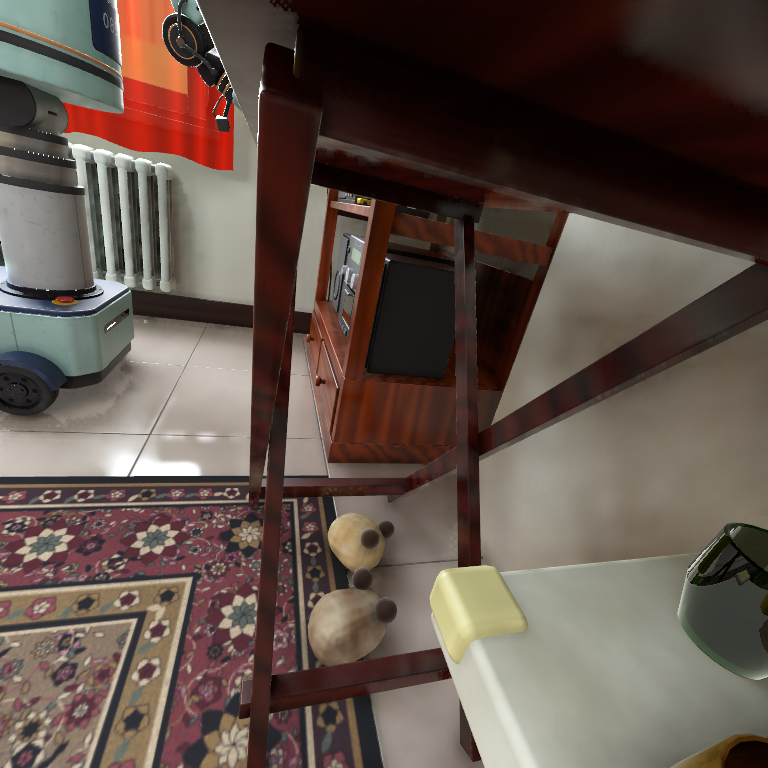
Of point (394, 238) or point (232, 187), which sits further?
point (394, 238)

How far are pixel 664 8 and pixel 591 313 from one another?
52.6cm

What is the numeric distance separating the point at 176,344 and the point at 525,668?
1.467m

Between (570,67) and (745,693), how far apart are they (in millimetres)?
301

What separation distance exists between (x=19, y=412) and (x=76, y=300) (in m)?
0.281

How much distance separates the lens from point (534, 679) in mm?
181

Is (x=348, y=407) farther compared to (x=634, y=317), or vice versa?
(x=348, y=407)

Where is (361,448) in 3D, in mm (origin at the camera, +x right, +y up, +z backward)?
(-55, -159, -919)

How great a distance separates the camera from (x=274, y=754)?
41.7 centimetres

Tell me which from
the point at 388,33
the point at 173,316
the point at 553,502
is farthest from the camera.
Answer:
the point at 173,316

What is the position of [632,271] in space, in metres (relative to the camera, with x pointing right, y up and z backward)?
(0.320, 0.145, -0.481)

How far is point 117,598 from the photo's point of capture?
20.93 inches

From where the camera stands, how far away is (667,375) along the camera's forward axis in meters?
0.430

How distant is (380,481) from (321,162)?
21.28 inches

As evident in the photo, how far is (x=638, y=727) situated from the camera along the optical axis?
0.172m

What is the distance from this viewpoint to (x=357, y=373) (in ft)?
2.705

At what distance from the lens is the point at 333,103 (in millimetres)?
117

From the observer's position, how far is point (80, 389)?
3.233 ft

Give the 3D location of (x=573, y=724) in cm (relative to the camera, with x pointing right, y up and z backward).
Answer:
(8.5, -15.3, -16.7)

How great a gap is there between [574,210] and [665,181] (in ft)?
0.118

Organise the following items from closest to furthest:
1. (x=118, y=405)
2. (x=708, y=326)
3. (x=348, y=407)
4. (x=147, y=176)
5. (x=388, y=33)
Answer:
(x=388, y=33) → (x=708, y=326) → (x=348, y=407) → (x=118, y=405) → (x=147, y=176)

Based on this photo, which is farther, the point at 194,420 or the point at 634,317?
the point at 194,420

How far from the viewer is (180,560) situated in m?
0.603
